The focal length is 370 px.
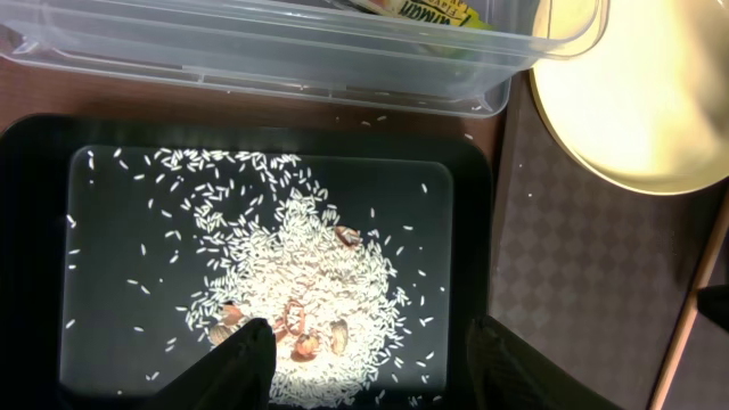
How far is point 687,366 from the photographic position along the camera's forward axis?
0.271 meters

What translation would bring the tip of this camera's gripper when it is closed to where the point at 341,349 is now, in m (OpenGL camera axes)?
(-0.017, -0.061, -0.149)

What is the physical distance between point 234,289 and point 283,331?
0.042 m

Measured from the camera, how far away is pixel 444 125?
0.254m

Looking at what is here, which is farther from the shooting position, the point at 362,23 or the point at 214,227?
the point at 214,227

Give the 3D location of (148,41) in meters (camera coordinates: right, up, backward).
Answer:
(-0.122, 0.091, -0.203)

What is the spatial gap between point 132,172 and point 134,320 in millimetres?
94

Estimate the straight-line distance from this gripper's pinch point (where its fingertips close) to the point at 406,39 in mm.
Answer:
119

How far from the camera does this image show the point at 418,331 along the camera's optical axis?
25.1 centimetres

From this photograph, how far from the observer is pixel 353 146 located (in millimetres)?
240

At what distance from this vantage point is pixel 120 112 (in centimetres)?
23.4

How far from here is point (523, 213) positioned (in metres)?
0.259

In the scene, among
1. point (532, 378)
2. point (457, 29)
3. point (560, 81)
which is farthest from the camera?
point (560, 81)

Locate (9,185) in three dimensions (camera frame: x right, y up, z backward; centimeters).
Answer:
(-19.5, 1.1, -19.9)

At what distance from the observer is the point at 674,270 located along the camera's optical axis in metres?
0.271

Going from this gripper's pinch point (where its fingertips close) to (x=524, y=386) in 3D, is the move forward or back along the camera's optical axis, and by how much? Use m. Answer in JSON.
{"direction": "back", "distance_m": 0.031}

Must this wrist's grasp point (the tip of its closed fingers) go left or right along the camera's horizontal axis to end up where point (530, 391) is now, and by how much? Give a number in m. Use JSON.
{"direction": "right", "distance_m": 0.028}

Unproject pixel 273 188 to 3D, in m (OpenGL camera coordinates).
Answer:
(-0.061, 0.011, -0.242)

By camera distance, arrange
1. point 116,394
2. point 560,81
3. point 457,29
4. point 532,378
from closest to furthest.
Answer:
point 532,378 → point 457,29 → point 116,394 → point 560,81

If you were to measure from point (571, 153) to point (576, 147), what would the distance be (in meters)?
0.012

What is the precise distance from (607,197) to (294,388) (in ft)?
0.841

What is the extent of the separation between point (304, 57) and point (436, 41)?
78 mm

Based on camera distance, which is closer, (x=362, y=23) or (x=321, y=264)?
(x=362, y=23)

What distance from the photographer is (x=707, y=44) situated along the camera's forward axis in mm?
273

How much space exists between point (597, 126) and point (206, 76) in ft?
0.887

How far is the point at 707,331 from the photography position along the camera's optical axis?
0.273 m

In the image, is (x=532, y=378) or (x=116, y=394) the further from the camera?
(x=116, y=394)
